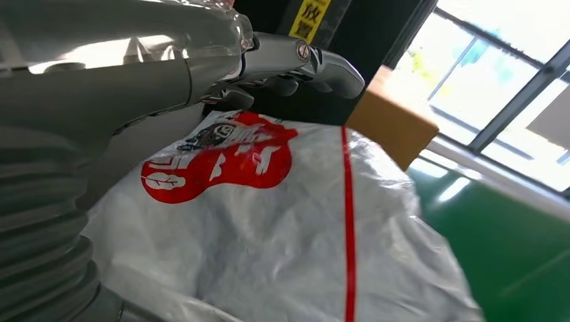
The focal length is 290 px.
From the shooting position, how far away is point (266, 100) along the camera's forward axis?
29.3 centimetres

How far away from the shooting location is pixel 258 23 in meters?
0.253

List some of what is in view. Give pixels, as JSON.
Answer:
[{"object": "package", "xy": [269, 229]}]

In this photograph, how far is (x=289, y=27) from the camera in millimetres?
249
